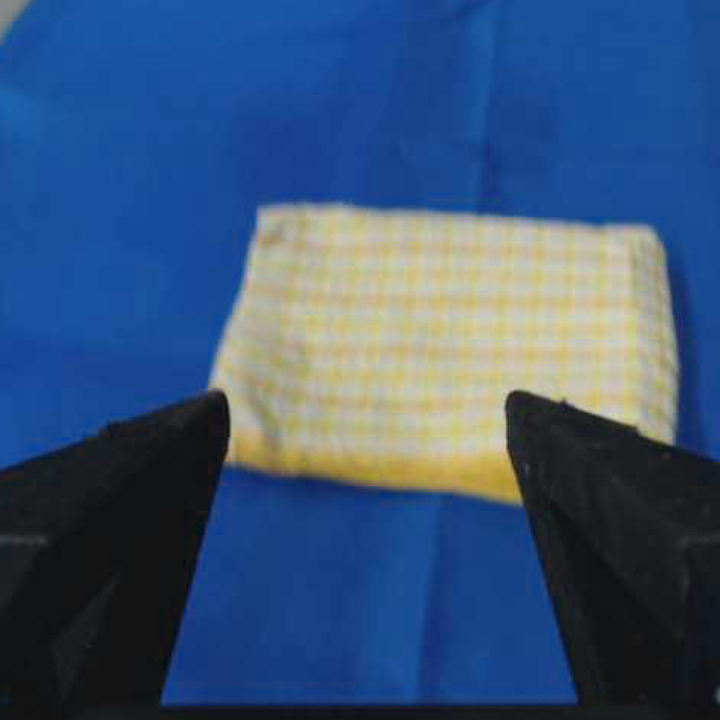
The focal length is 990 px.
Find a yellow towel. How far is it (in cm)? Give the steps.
Pixel: (384, 329)
Edges: (222, 339), (676, 370)
Apparent span = √((676 - 222)² + (370 - 339)²) = 455 px
Actual span ≈ 18.2 cm
Distance = focal length × actual span / apparent span = 990 × 18.2 / 455 = 39.6 cm
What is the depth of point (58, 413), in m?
0.410
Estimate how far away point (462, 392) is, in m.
0.390
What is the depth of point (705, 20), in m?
0.544
